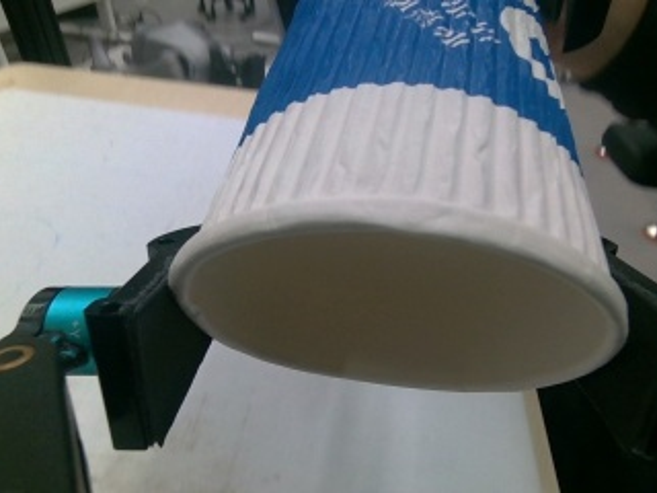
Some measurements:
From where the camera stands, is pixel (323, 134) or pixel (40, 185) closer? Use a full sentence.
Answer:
Between pixel (323, 134) and pixel (40, 185), the one closer to the camera is pixel (323, 134).
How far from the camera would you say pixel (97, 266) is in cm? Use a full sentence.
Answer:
Pixel (97, 266) has a depth from the camera of 29 cm.
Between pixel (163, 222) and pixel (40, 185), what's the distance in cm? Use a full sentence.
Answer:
The real-world distance between pixel (163, 222) and pixel (40, 185) is approximately 11 cm.
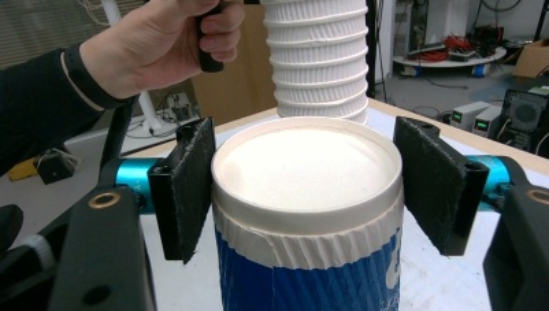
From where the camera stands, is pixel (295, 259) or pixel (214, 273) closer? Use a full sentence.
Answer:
Between pixel (295, 259) and pixel (214, 273), the one closer to the camera is pixel (295, 259).
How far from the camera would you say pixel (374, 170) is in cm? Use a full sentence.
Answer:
Pixel (374, 170) has a depth from the camera of 9 cm.
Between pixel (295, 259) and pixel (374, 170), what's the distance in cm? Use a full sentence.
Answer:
The real-world distance between pixel (295, 259) and pixel (374, 170) is approximately 4 cm.
